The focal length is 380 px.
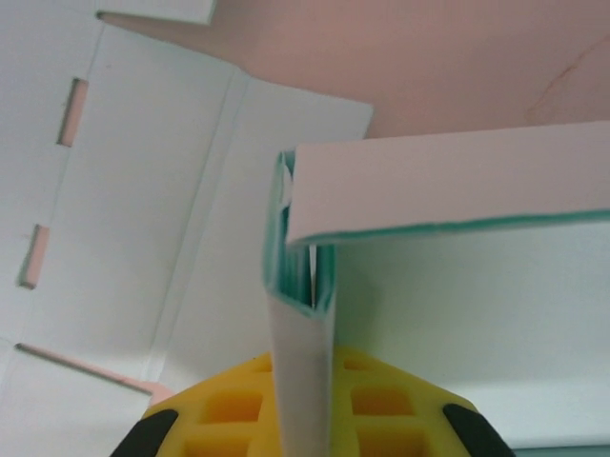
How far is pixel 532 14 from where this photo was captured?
10.3 cm

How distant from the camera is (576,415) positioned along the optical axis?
0.11m

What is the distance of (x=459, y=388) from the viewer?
112 millimetres

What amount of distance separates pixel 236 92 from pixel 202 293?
60 millimetres

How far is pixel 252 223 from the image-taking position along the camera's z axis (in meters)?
0.11

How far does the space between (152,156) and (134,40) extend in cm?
3.4

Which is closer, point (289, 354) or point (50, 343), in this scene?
point (289, 354)

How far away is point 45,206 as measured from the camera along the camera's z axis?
4.40 inches

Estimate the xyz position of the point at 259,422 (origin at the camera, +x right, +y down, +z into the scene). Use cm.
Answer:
(-0.7, 3.1, 6.0)

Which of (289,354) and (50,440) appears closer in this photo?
(289,354)

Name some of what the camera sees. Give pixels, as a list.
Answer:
- long wall [448, 186]

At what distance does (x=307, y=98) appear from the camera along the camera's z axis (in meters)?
0.11

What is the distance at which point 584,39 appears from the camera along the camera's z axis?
0.10 m

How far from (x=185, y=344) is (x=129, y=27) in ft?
0.31

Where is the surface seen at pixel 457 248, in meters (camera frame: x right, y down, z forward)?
(0.044, 0.006, 0.109)

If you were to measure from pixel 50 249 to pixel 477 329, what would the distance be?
13.1 cm

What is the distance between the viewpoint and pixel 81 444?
118mm
